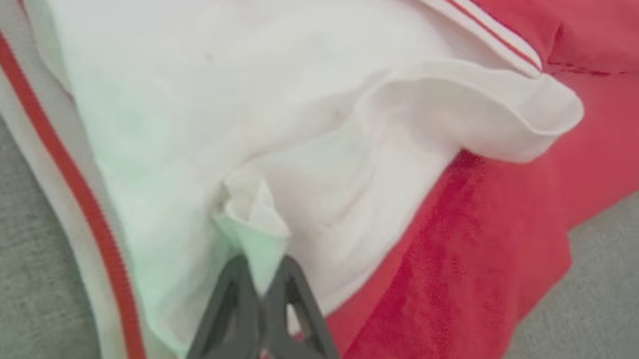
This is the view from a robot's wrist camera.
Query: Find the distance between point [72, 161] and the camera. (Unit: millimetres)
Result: 103 millimetres.
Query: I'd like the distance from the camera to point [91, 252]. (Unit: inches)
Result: 3.9 inches.
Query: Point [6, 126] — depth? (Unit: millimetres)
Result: 102 millimetres.
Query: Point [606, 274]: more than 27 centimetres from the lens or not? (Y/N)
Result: N.
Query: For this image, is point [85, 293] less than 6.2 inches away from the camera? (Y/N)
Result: Y.
